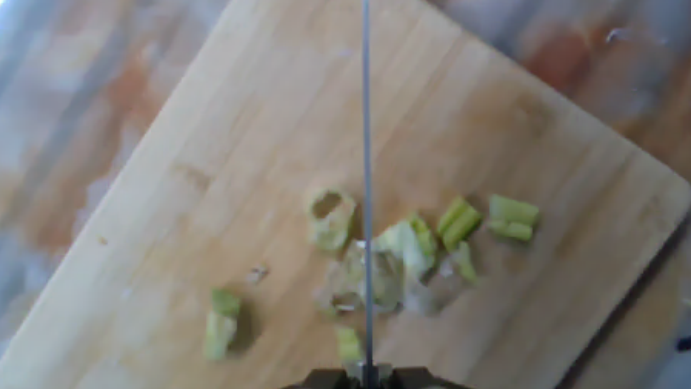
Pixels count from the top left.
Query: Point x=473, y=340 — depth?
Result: 33.6cm.
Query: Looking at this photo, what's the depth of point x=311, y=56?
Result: 32.2cm.
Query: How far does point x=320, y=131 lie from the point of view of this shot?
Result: 32.6cm.
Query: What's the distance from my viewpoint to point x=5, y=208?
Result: 35.9cm.
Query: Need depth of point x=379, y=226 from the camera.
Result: 33.1cm.
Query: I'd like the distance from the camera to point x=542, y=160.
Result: 32.2cm.
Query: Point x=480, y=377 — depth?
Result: 33.8cm.
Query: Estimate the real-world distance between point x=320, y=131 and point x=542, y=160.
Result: 10.5cm.
